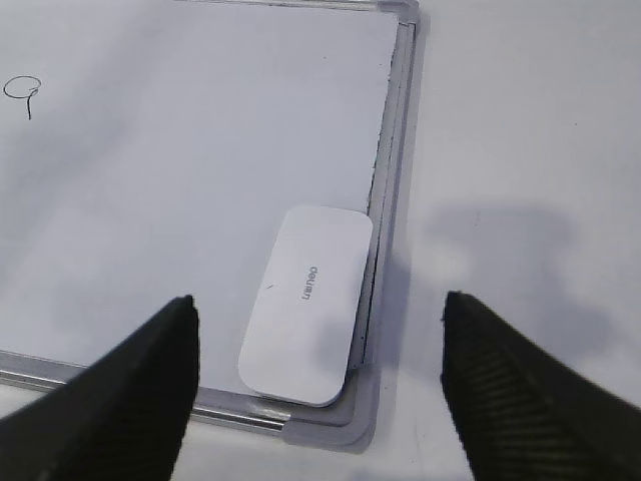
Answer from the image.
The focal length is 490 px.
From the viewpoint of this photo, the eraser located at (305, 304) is 32.5 centimeters away.
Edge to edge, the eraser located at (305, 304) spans 6.7 centimeters.
